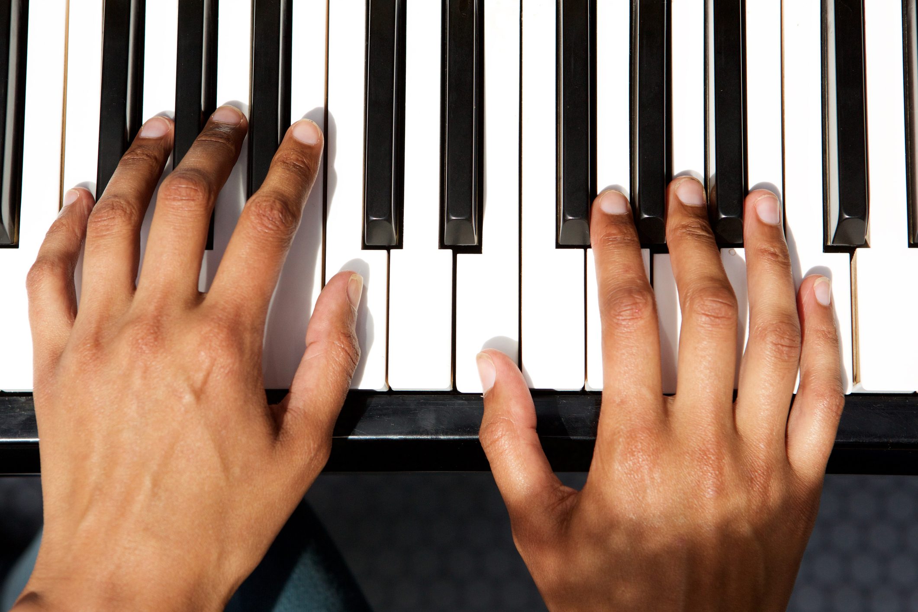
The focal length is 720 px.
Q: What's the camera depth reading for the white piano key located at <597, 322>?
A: ~25.4 cm.
